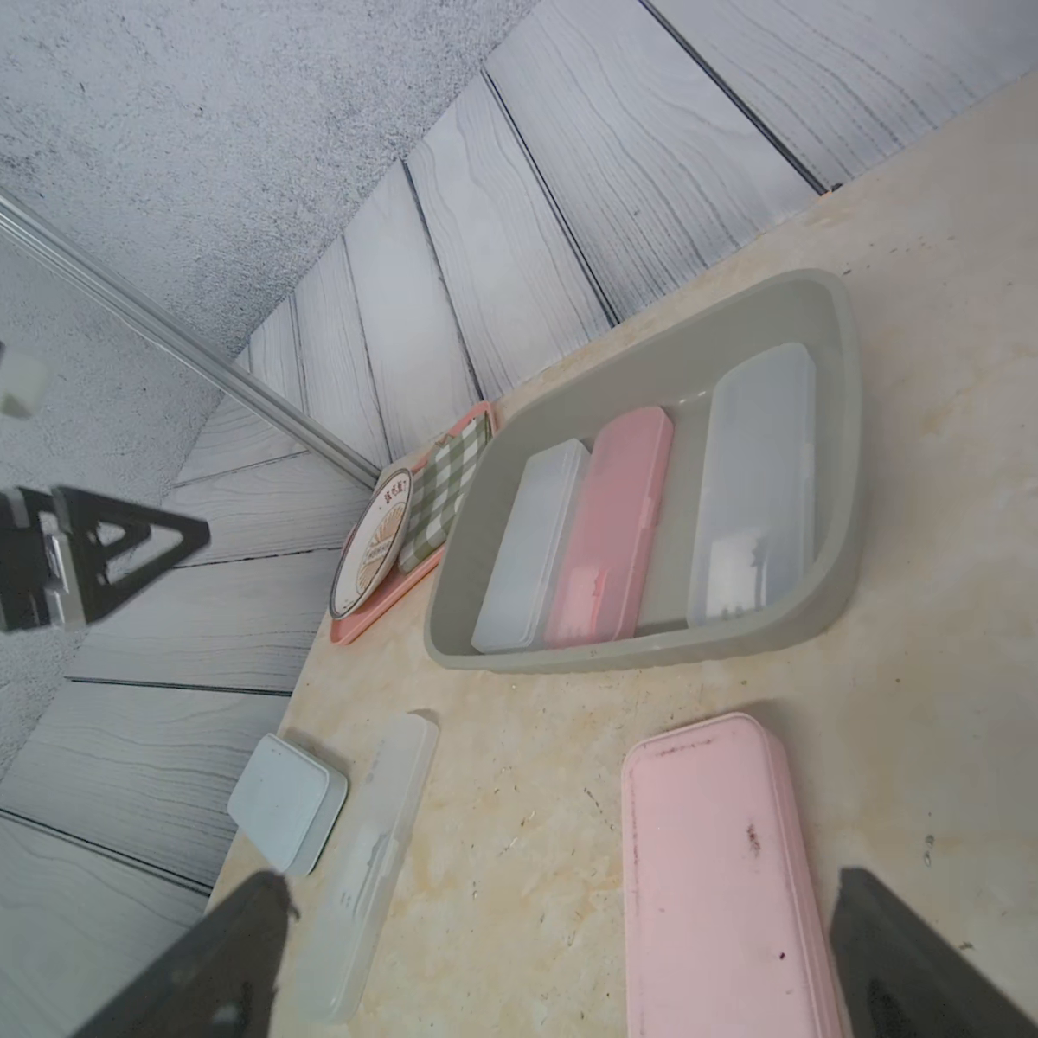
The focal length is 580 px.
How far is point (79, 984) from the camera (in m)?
0.614
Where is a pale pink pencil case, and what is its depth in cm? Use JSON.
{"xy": [725, 942], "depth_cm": 25.1}
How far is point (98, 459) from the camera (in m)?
0.738
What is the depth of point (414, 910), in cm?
41.7
